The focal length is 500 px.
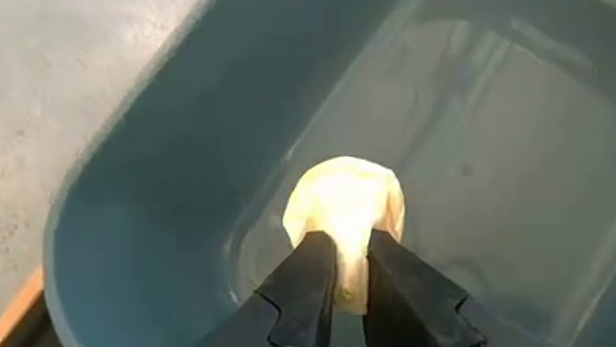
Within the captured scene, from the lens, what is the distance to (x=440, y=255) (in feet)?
0.568

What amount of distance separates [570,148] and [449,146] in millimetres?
41

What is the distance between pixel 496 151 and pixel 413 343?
124 millimetres

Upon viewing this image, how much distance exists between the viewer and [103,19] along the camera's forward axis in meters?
0.213

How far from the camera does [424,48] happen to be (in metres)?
0.188

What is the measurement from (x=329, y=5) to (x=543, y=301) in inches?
4.71

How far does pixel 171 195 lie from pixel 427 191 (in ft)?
0.294

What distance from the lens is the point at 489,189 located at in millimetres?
175

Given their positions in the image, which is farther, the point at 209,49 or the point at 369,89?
the point at 369,89

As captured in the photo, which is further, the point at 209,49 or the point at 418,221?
the point at 418,221

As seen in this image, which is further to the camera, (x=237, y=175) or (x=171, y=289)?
(x=237, y=175)

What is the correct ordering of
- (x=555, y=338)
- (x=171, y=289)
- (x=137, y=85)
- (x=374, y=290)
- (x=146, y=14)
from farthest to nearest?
(x=146, y=14)
(x=555, y=338)
(x=171, y=289)
(x=137, y=85)
(x=374, y=290)

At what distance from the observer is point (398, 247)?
0.094 metres

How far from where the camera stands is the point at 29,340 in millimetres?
170

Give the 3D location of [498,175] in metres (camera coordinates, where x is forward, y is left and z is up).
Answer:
(0.175, -0.067, -0.001)

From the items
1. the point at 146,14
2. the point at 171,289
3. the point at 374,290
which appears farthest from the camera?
the point at 146,14

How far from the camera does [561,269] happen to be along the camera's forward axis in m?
0.165

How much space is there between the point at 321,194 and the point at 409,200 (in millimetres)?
73

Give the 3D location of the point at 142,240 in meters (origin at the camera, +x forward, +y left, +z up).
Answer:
(0.133, 0.044, -0.018)

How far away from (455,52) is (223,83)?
0.310ft

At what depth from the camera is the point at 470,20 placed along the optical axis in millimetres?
187

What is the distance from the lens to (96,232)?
0.117 meters

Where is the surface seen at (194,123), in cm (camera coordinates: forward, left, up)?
(13.7, 3.1, 1.4)
